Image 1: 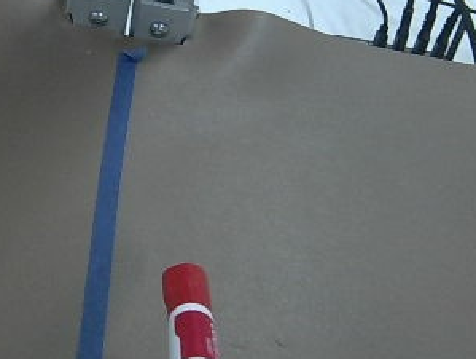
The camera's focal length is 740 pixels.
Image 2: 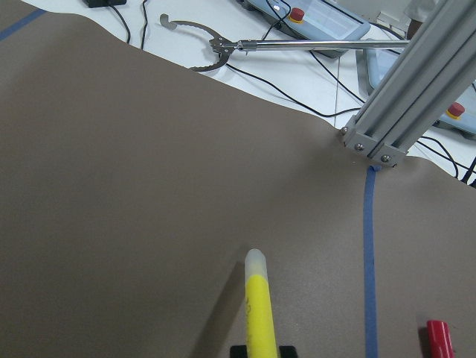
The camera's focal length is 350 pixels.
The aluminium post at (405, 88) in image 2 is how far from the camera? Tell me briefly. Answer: Roughly 32.6 cm from the viewpoint.
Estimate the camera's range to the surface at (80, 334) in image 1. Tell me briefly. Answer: Around 29.3 cm.
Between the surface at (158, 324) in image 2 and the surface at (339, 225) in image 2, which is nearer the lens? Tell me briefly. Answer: It's the surface at (158, 324) in image 2.
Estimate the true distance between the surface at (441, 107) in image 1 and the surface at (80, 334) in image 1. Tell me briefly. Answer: roughly 24.6 cm
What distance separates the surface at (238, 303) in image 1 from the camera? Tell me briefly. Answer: Roughly 32.1 cm.
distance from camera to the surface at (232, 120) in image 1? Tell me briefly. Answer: I'd say 38.2 cm.
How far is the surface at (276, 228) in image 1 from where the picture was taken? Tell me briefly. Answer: Approximately 34.9 cm.
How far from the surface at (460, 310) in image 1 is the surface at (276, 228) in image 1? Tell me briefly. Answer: The distance is about 9.1 cm.
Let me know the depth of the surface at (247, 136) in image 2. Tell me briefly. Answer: Estimated at 35.4 cm.
